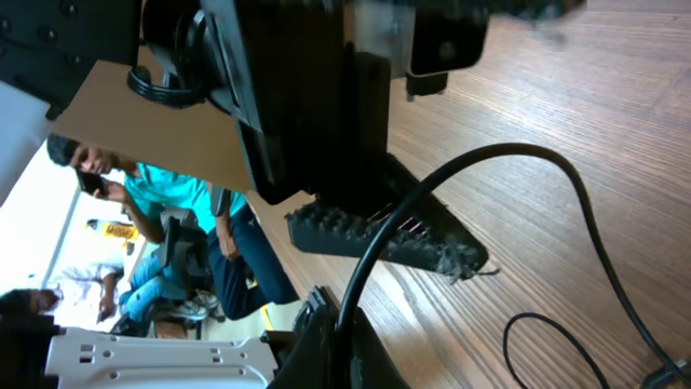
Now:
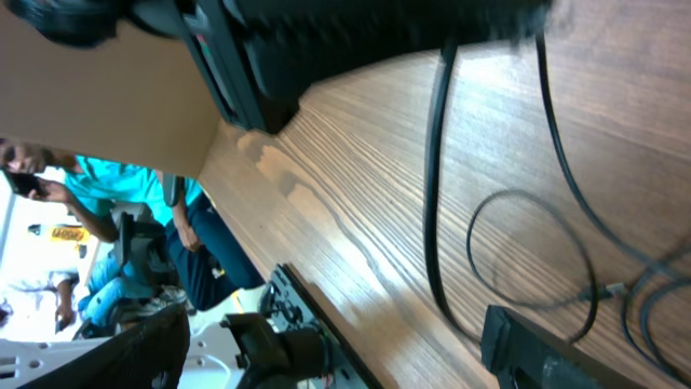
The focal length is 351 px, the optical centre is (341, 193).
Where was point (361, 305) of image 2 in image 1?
[394, 337]
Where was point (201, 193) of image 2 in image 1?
[245, 206]
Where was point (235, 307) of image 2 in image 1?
[264, 319]
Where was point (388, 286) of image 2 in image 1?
[423, 322]
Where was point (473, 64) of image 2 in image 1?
[527, 112]
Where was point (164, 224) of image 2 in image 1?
[207, 231]
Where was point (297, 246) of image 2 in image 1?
[337, 271]
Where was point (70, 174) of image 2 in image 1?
[130, 177]
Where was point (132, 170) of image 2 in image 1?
[183, 178]
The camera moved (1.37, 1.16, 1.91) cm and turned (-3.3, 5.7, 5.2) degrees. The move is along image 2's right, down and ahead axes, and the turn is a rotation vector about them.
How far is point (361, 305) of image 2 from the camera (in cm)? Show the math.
Match in image 1: (394, 337)
Lens distortion: small
With the camera's turn undone = (394, 337) rotated by (3.3, -5.7, -5.2) degrees = (369, 309)
Disparity in x = 369 - 361 = 8 px, too small to triangulate
Depth by eye ~ 45.2 cm
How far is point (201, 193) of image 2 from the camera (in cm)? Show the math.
Match in image 1: (245, 206)
Lens distortion: small
With the camera's turn undone = (245, 206) rotated by (3.3, -5.7, -5.2) degrees = (207, 196)
Disparity in x = 207 - 201 = 6 px, too small to triangulate
Depth by eye ~ 128.8 cm
